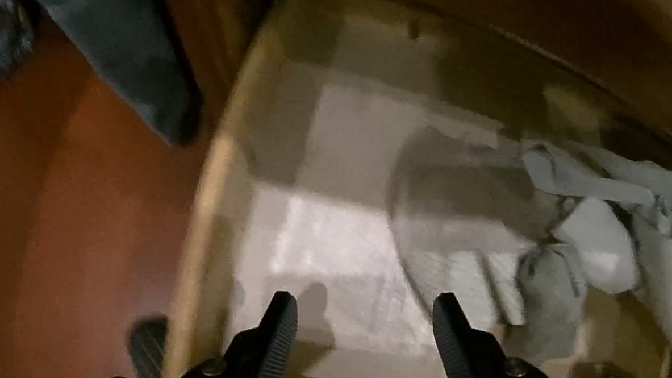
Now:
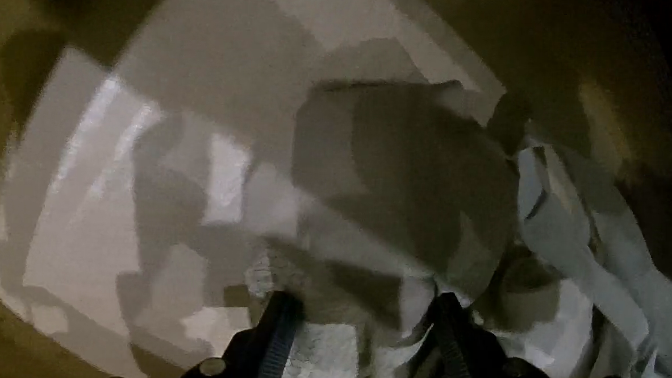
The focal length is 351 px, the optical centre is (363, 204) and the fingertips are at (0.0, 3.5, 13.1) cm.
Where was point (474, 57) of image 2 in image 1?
[470, 113]
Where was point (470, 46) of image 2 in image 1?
[466, 109]
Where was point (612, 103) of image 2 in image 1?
[572, 92]
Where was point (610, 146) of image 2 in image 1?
[586, 114]
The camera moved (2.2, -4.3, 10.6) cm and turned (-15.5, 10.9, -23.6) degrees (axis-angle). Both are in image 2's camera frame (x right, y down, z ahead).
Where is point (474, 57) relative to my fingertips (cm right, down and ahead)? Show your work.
In image 1: (470, 113)
Lens distortion: too large to triangulate
Estimated depth ≈ 14.7 cm
Right of the camera ≈ 5.1 cm
Down from the camera ≈ -6.9 cm
From the fingertips = (right, down, depth) - fingertips = (5.1, -6.9, 14.7) - (0.0, 3.5, 13.1) = (5.1, -10.4, 1.6) cm
Would closing now pinch that exact spot? no
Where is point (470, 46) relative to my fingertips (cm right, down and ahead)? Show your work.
In image 1: (466, 109)
Lens distortion: large, but it mostly cancels out here
With the camera's turn undone = (466, 109) rotated by (15.5, -10.9, 23.6) degrees = (455, 47)
Shift in x = 455 - 470 = -15 px
Pixels from centre = 455 - 363 = 92 px
Depth = (focal length * move right - pixels from centre * move ahead) / shift = (351 * 2.2 - 92 * 10.6) / (-15) = (772.2 - 975.2) / (-15) = -203 / (-15) = 13.5 cm
Right of the camera ≈ 4.6 cm
Down from the camera ≈ -6.8 cm
From the fingertips = (right, down, depth) - fingertips = (4.6, -6.8, 13.5) - (0.0, 3.5, 13.1) = (4.6, -10.3, 0.4) cm
Would closing now pinch that exact spot? no
